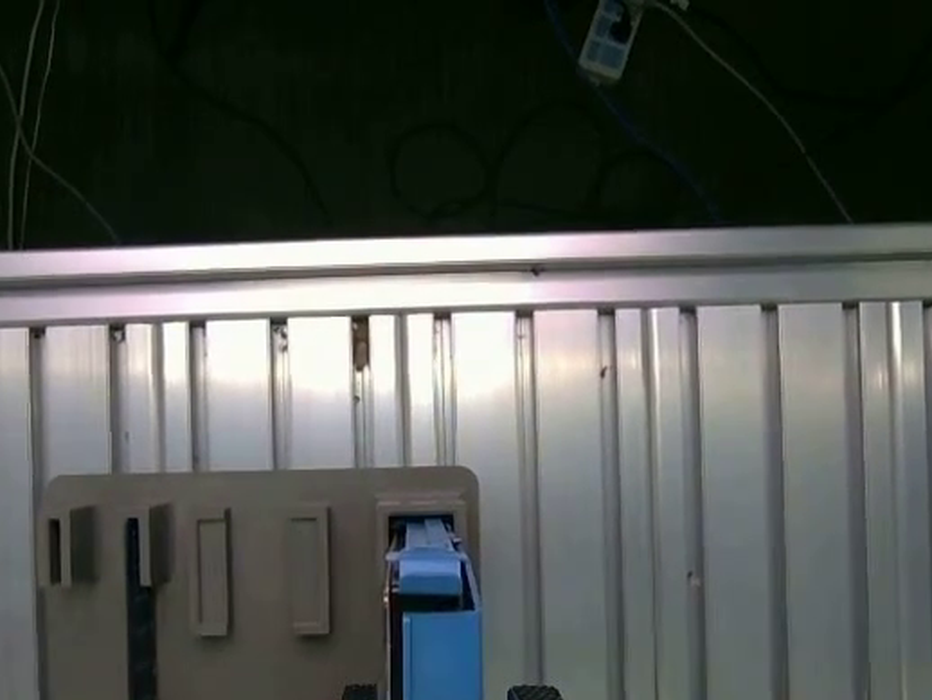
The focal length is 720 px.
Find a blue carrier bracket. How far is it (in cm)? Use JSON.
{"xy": [436, 589], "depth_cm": 18.3}
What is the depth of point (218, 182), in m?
1.183
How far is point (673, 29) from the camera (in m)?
1.167
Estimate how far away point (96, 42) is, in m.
1.192
